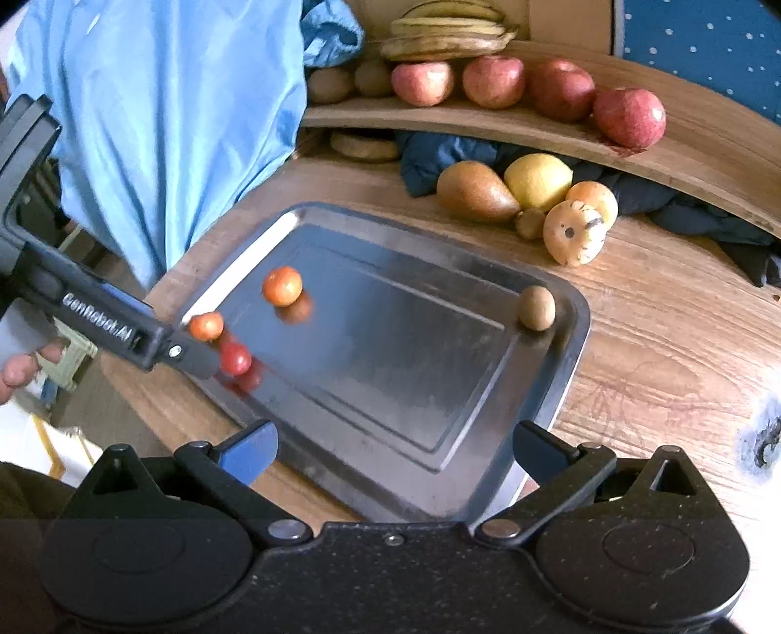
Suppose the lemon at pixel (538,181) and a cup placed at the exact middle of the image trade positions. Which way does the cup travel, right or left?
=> Right.
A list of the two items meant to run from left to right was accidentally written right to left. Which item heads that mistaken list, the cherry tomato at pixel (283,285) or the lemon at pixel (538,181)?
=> The lemon.
